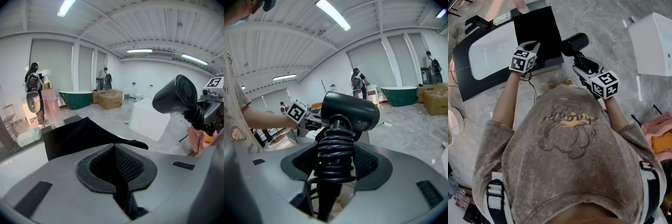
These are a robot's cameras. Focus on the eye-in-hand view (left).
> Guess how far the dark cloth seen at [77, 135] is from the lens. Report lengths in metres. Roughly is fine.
Seen from the camera, the dark cloth seen at [77, 135] lies at a depth of 0.25 metres.
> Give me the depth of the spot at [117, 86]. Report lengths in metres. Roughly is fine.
The distance from the camera to the spot at [117, 86] is 4.62 metres.
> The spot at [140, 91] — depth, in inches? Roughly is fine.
In camera coordinates, the spot at [140, 91] has a depth of 156 inches.
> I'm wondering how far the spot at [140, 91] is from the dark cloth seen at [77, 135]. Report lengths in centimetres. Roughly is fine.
A string stretched from the dark cloth seen at [77, 135] to the spot at [140, 91] would measure 444 centimetres.
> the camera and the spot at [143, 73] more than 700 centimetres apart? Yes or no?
No.
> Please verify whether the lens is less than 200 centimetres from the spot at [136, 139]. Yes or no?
Yes.
